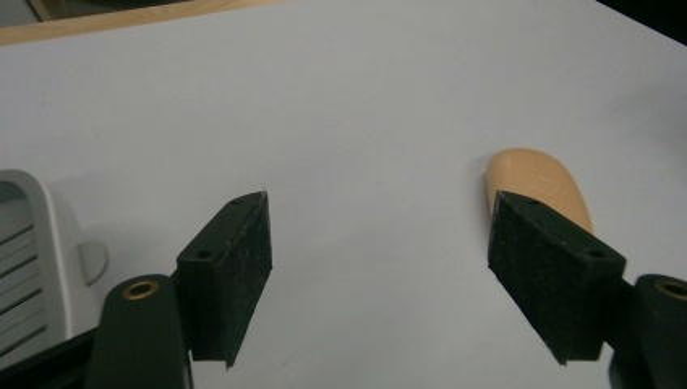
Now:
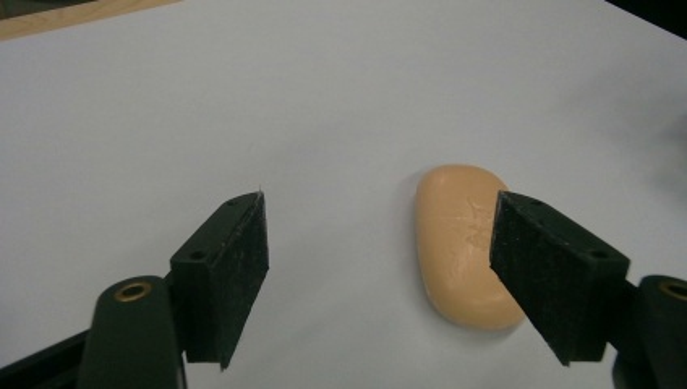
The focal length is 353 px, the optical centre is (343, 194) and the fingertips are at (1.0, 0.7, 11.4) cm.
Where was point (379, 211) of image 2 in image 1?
[451, 188]
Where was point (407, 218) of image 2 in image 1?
[479, 196]
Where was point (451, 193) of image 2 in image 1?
[519, 173]
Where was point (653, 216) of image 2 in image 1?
out of view
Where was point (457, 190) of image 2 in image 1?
[522, 173]
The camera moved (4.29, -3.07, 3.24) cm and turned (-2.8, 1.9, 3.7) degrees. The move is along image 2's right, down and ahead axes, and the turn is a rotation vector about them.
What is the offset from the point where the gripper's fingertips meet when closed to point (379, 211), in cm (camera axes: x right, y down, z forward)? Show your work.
In image 1: (451, 188)
Lens distortion: small
With the camera's turn undone = (451, 188) rotated by (2.8, -1.9, -3.7) degrees = (437, 164)
Shift in x = 437 - 379 = 58 px
Pixels from centre = 437 - 343 = 94 px
Depth = (focal length * move right - pixels from centre * move ahead) / shift = (353 * 4.29 - 94 * 3.24) / 58 = (1514.37 - 304.56) / 58 = 1209.81 / 58 = 20.9 cm
Right of the camera = (x - centre x) * depth / focal length = (379 - 343) * 20.9 / 353 = 2.1 cm
Down from the camera = (y - centre y) * depth / focal length = (211 - 194) * 20.9 / 353 = 1.0 cm
From the fingertips = (right, down, depth) - fingertips = (2.1, 1.0, 20.9) - (1.0, 0.7, 11.4) = (1.1, 0.3, 9.5) cm
Between the fingers? no
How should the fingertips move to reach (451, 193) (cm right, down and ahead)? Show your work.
In image 1: (519, 173)
Lens distortion: small
With the camera's turn undone = (519, 173) rotated by (2.8, -1.9, -3.7) degrees = (503, 145)
Shift in x = 503 - 451 = 52 px
Pixels from centre = 503 - 343 = 160 px
Depth = (focal length * move right - pixels from centre * move ahead) / shift = (353 * 4.29 - 160 * 3.24) / 52 = (1514.37 - 518.4) / 52 = 995.97 / 52 = 19.2 cm
Right of the camera = (x - centre x) * depth / focal length = (451 - 343) * 19.2 / 353 = 5.9 cm
Down from the camera = (y - centre y) * depth / focal length = (193 - 194) * 19.2 / 353 = -0.1 cm
From the fingertips = (right, down, depth) - fingertips = (5.9, -0.1, 19.2) - (1.0, 0.7, 11.4) = (4.9, -0.8, 7.8) cm
Between the fingers? no
